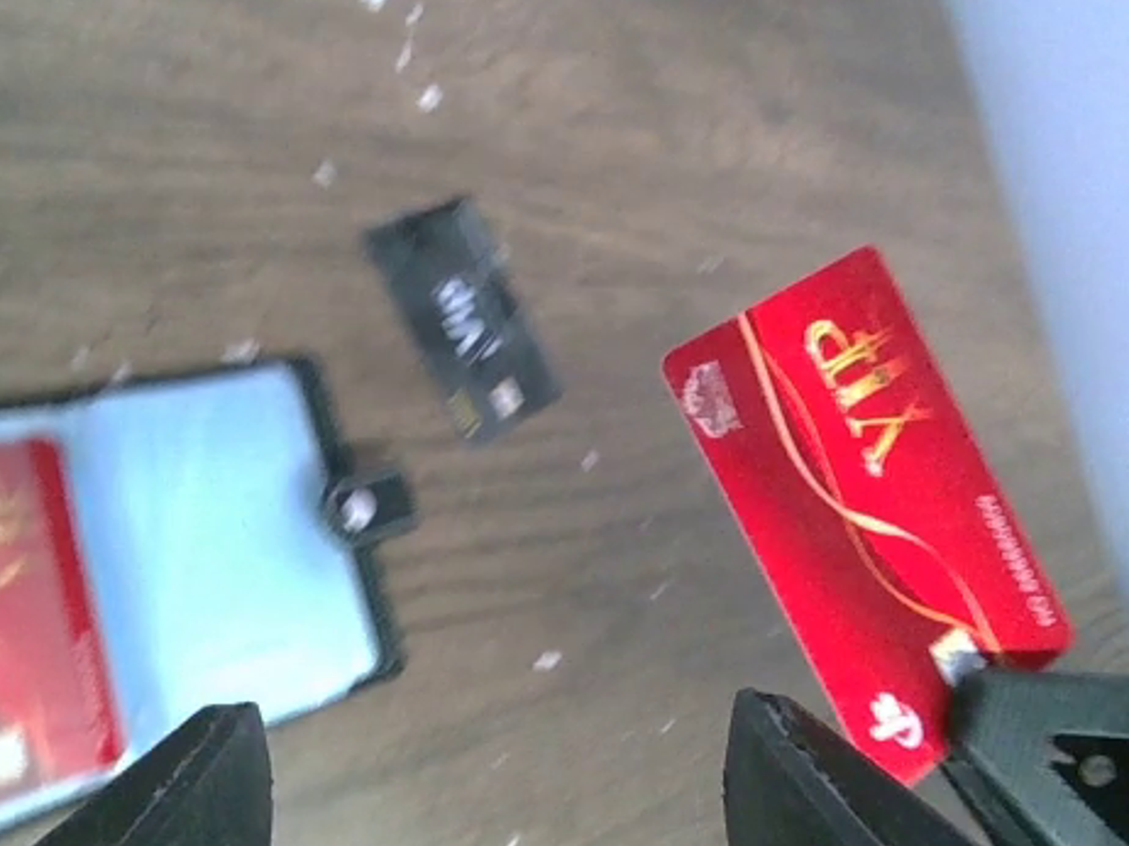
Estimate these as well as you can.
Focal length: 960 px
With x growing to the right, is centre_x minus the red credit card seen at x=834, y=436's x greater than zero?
no
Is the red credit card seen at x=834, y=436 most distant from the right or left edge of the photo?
left
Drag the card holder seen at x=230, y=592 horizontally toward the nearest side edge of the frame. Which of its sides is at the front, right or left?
left
